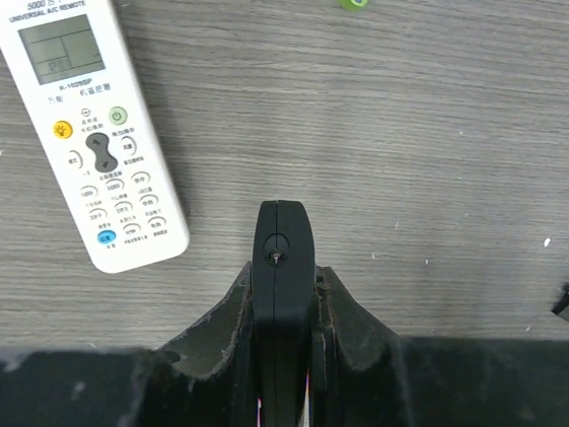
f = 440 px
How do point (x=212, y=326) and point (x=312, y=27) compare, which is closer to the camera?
point (x=212, y=326)
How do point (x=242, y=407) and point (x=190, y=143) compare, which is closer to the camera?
point (x=242, y=407)
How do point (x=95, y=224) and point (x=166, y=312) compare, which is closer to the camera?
point (x=95, y=224)
